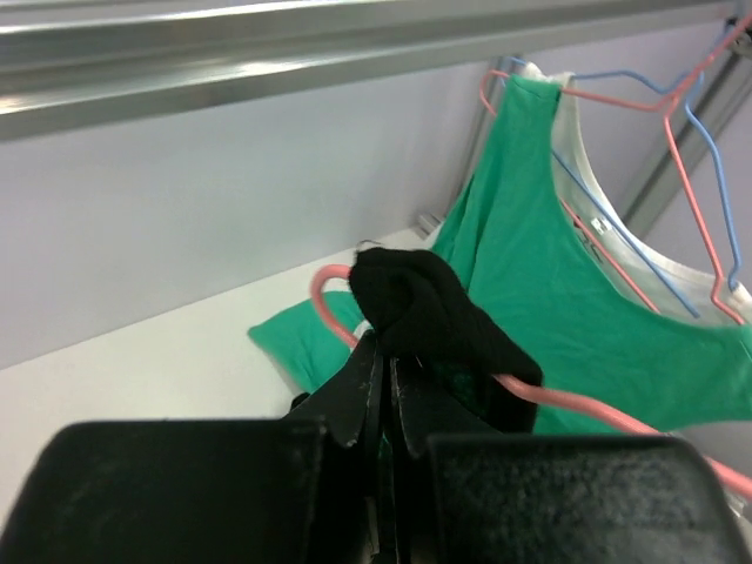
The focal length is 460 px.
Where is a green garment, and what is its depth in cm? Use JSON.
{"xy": [672, 373], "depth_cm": 36.8}
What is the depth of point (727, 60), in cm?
38.3
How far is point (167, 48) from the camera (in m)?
0.14
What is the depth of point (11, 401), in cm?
54.9
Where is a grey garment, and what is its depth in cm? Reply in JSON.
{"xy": [693, 282], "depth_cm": 38.0}
